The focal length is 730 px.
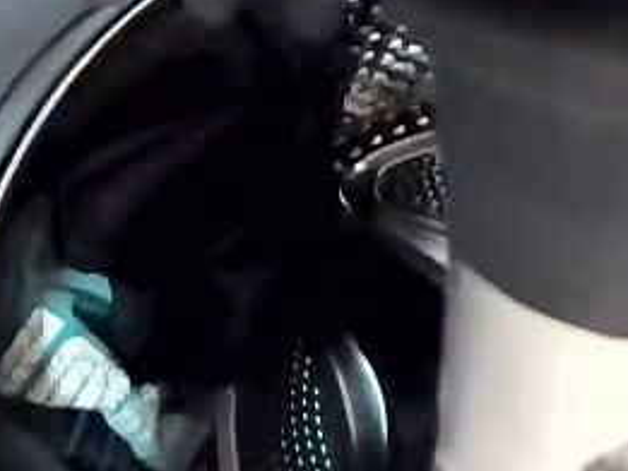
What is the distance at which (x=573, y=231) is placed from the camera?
0.231ft

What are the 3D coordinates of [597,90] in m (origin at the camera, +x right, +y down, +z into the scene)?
(0.023, -0.012, 0.058)

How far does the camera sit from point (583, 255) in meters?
0.07

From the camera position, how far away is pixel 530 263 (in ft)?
0.25

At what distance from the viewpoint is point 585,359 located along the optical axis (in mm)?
81

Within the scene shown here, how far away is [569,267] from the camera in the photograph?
0.242 ft

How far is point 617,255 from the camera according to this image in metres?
0.07

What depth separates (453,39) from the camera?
6.3 cm

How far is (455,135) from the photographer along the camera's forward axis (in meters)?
0.07

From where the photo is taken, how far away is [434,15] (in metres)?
0.06
